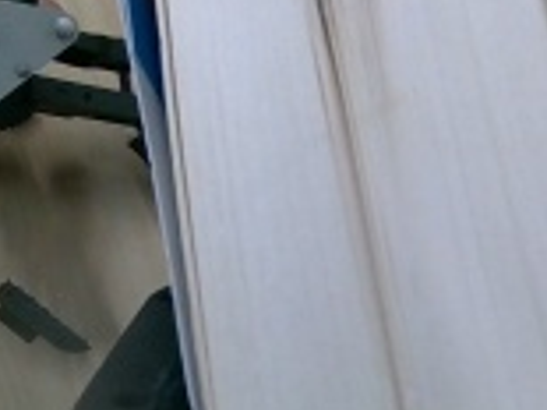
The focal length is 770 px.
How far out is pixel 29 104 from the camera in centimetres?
30.7

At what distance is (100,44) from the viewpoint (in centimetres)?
30.8

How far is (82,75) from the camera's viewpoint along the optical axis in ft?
1.29

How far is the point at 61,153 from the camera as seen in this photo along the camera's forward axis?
37.6cm

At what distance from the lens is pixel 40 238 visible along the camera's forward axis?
35.5 cm

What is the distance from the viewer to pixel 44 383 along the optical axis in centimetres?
32.0

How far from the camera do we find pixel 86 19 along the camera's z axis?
41.3 cm

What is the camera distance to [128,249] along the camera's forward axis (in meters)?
0.35

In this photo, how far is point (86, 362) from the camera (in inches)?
12.66
